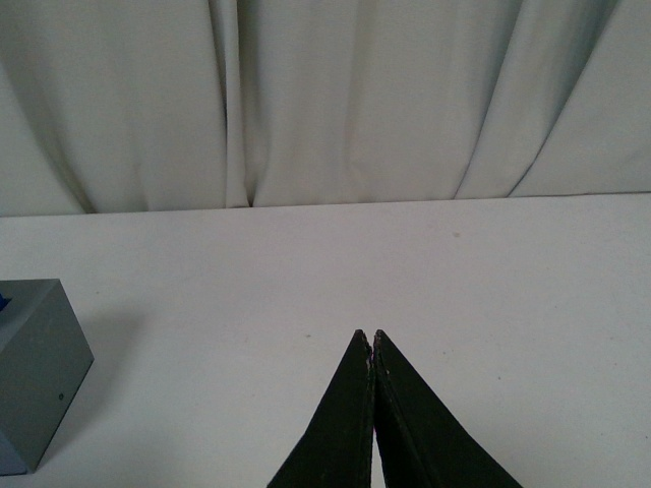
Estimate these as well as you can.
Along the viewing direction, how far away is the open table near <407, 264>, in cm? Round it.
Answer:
45cm
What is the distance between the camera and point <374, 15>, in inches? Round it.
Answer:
16in
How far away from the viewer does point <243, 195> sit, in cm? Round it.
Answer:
55cm
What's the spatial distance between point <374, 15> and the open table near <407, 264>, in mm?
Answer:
263mm
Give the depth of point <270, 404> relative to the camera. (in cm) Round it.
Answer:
29cm
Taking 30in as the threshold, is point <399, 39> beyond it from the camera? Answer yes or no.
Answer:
no
